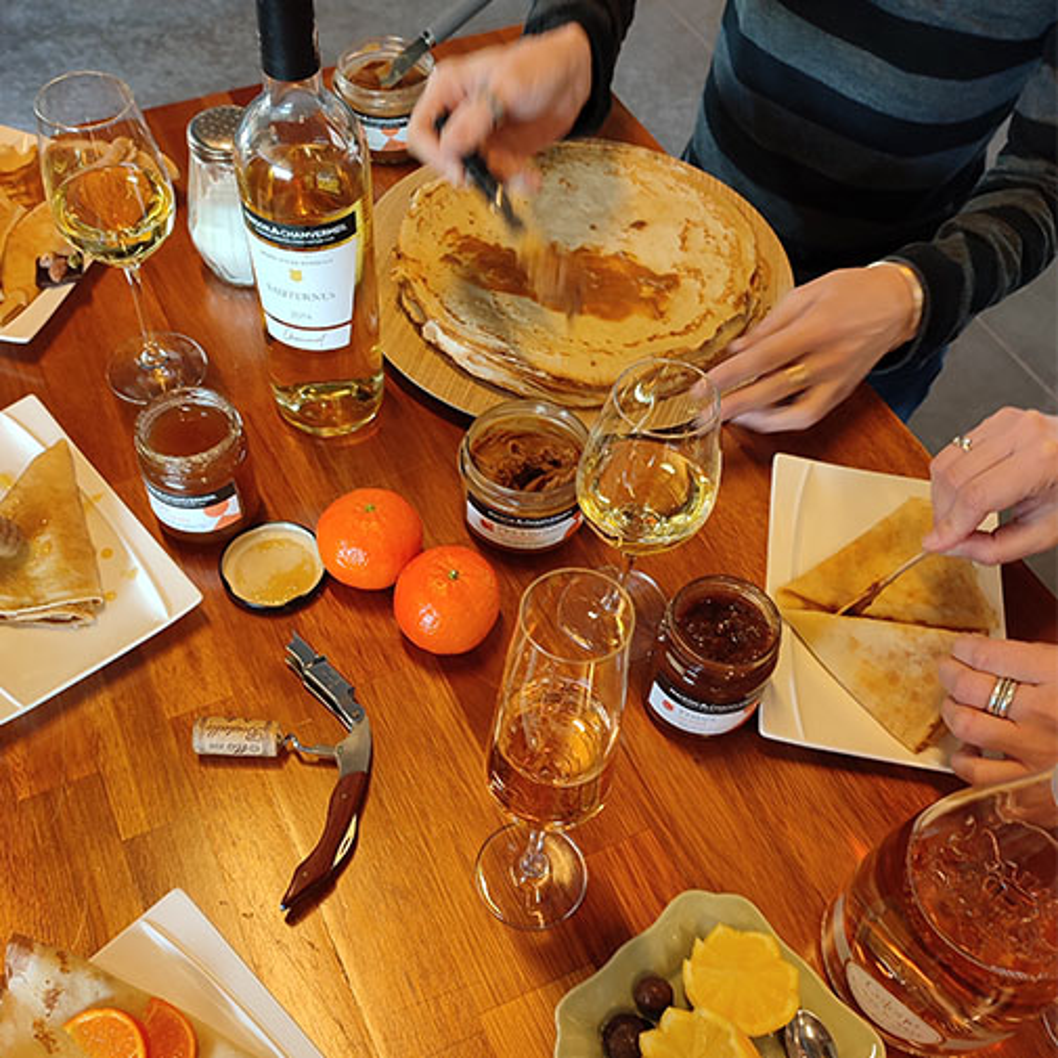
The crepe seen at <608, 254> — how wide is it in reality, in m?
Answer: About 0.268 m.
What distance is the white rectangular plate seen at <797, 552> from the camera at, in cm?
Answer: About 107.0 cm.
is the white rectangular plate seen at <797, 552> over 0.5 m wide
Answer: No.
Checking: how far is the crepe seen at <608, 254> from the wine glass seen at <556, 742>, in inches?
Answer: About 18.4 in.
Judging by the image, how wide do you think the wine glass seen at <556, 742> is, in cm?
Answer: About 6.9 cm.
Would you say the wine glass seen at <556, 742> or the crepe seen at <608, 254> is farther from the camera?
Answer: The crepe.
